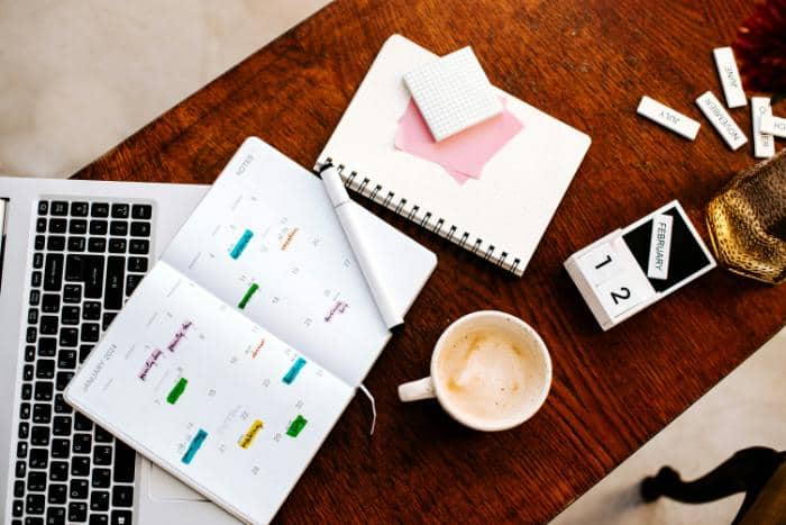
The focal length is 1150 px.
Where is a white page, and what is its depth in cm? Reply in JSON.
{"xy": [429, 183], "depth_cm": 100.2}
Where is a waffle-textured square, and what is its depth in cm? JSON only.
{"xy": [453, 93], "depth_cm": 101.8}
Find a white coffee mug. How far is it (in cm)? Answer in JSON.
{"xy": [486, 371], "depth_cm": 94.2}
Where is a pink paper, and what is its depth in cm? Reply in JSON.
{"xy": [458, 145], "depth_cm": 101.3}
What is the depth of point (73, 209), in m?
0.982
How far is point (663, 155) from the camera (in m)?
1.034
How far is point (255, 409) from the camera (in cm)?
95.1
